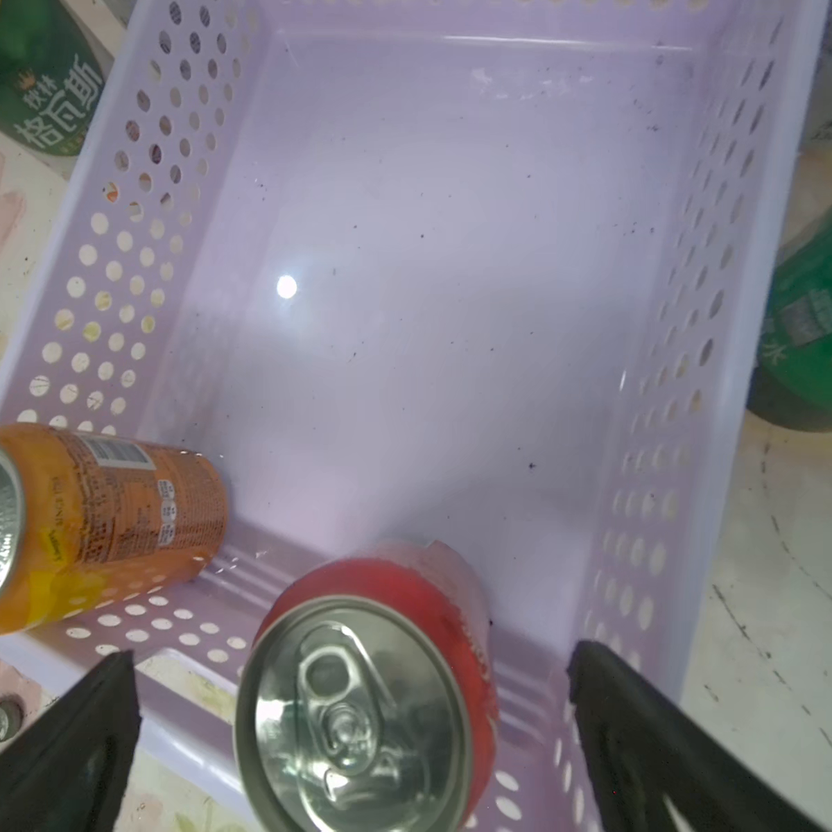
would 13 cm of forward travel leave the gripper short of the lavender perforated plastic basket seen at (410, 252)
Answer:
Yes.
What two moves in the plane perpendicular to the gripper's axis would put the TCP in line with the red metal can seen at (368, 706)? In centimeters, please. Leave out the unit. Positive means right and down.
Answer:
(+0.3, +1.3)
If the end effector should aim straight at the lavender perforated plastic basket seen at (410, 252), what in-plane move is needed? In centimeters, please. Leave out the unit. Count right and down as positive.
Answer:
(+2.9, -4.7)
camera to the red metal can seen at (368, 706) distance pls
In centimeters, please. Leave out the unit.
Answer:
10.3
